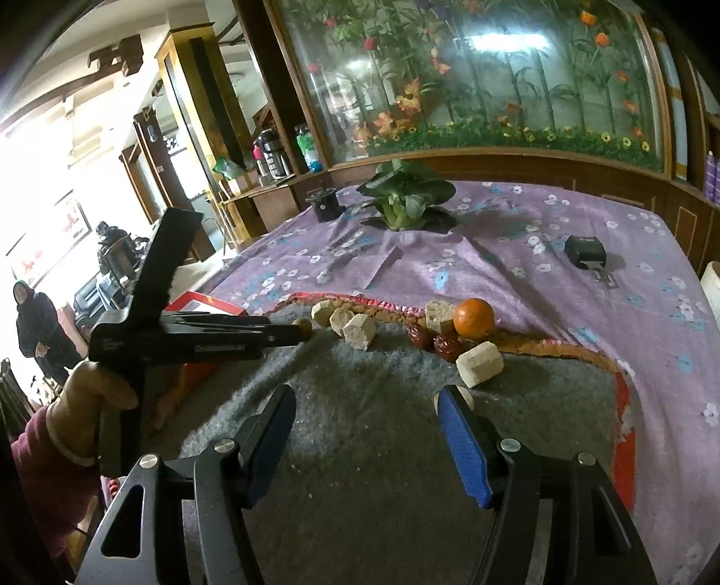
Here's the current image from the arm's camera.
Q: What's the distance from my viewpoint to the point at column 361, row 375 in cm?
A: 23.5 centimeters
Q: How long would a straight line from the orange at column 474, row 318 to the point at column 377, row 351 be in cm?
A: 9.1 centimeters
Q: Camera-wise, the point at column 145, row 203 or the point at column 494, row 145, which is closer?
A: the point at column 494, row 145
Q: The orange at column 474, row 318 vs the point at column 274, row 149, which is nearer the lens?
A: the orange at column 474, row 318
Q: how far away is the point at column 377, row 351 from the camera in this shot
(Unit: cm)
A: 24.9 centimeters
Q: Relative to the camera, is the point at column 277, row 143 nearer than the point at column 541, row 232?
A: nope
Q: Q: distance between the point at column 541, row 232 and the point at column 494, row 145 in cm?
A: 95.1 centimeters
